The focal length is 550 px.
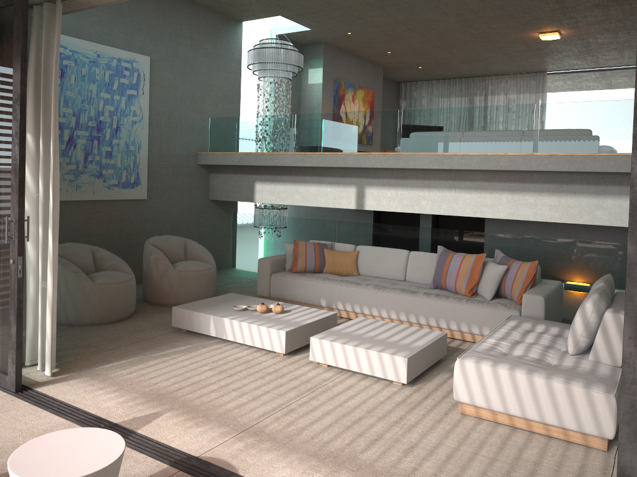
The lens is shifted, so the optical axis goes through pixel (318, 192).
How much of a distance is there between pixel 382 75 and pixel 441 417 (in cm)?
1028

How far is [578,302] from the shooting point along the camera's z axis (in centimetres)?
654

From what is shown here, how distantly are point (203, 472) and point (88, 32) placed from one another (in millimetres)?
5942

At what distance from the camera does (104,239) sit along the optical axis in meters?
7.43

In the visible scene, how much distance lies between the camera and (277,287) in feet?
22.3

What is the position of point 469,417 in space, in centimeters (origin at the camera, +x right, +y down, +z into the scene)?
(104, 155, 379)

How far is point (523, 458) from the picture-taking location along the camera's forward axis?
3.25 m

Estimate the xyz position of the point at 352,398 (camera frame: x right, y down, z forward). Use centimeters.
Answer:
(25, 152, 405)

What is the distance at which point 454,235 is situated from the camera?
7.35m

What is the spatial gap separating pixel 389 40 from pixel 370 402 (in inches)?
315

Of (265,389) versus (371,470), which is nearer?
(371,470)

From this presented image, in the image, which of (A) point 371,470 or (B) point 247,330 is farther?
(B) point 247,330

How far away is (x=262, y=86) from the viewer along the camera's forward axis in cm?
963

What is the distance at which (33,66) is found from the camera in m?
4.38

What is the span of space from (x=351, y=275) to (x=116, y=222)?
3322 millimetres

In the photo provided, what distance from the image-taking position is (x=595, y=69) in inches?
497

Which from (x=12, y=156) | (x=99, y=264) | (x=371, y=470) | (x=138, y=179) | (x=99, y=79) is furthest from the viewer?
(x=138, y=179)

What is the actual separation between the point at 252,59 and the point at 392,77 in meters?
5.79

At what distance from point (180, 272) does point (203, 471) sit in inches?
152

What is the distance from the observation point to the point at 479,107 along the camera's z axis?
6.57 m

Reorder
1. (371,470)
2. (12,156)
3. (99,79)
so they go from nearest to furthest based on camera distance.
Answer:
1. (371,470)
2. (12,156)
3. (99,79)

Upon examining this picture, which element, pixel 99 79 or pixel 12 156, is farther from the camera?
pixel 99 79

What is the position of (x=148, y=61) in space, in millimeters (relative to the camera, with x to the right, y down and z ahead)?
(-2433, -1878, 7891)
